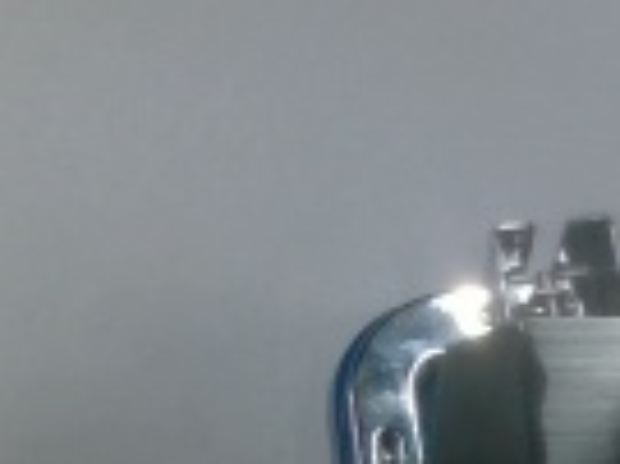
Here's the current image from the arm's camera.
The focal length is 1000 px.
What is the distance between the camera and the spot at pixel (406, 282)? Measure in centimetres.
15.7

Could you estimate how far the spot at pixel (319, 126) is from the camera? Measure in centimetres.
17.4

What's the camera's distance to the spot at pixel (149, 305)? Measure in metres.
0.161

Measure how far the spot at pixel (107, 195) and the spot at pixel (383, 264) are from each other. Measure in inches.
1.8

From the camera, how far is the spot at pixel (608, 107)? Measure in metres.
0.170

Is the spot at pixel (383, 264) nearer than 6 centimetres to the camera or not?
no

